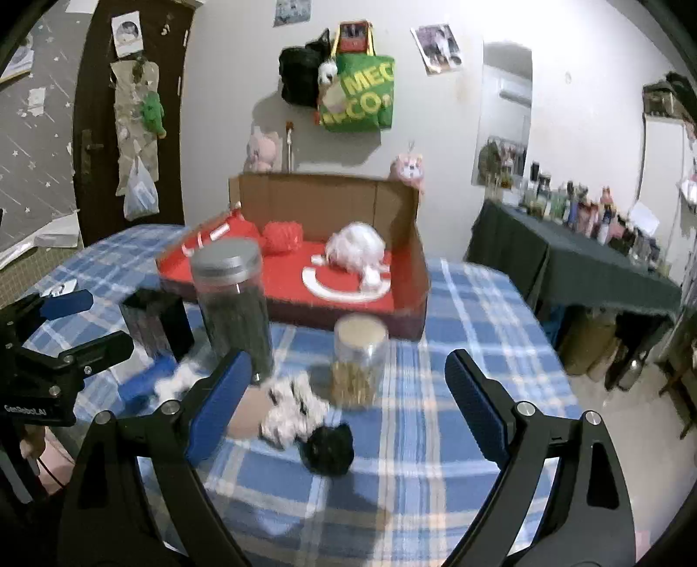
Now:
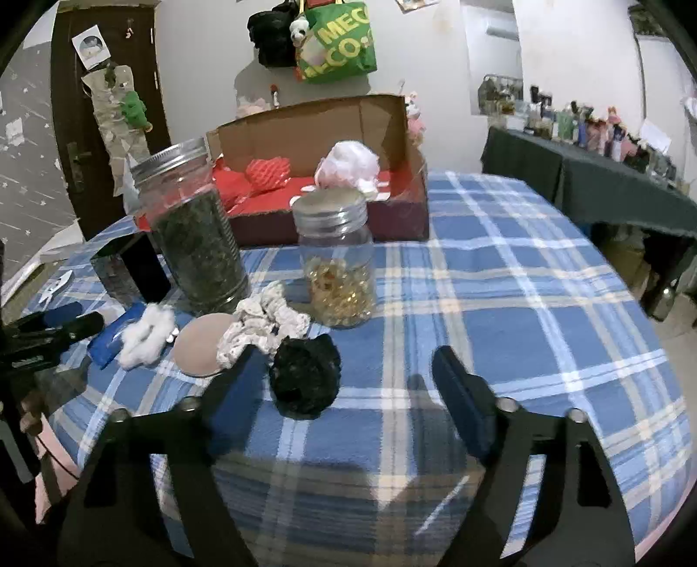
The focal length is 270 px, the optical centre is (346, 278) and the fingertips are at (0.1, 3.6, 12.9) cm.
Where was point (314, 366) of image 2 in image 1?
[344, 449]
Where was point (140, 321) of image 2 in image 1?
[174, 377]
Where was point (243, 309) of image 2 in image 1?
[277, 390]
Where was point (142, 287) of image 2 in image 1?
[173, 344]
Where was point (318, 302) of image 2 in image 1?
[336, 392]
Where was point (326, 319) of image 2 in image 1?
[340, 405]
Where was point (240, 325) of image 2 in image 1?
[277, 405]
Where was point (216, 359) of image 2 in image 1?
[260, 431]
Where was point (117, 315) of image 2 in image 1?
[143, 361]
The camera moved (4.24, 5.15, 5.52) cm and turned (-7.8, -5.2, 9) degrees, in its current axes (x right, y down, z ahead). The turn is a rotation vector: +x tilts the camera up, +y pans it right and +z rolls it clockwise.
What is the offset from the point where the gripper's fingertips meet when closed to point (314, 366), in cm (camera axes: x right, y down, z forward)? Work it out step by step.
In image 1: (344, 449)
Lens distortion: large, but it mostly cancels out here
With the camera's turn undone = (344, 449) rotated by (7.8, 5.2, -9) degrees = (390, 399)
Parallax in x = 390 - 314 = 76 px
Pixels from centre = 390 - 346 = 44 px
Depth = (focal length × move right - pixels from centre × move ahead) / parallax = (270 × 4.24 - 44 × 5.52) / 76 = (1144.8 - 242.88) / 76 = 901.92 / 76 = 11.9 cm
Right of the camera ≈ -1.5 cm
Down from the camera ≈ 4.0 cm
Offset = (right, down, depth) - fingertips = (-1.5, 4.0, 11.9) - (0.1, 3.6, 12.9) = (-1.6, 0.4, -1.0) cm
If I closed now, would that point be between the fingertips? yes
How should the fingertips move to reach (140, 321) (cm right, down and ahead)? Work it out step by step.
In image 1: (174, 377)
Lens distortion: too large to triangulate
Estimated depth ≈ 17.3 cm
Right of the camera ≈ -17.1 cm
Down from the camera ≈ 3.6 cm
Offset = (right, down, depth) - fingertips = (-17.1, 3.6, 17.3) - (0.1, 3.6, 12.9) = (-17.2, 0.0, 4.4) cm
If I closed now, would that point be between the fingertips? no
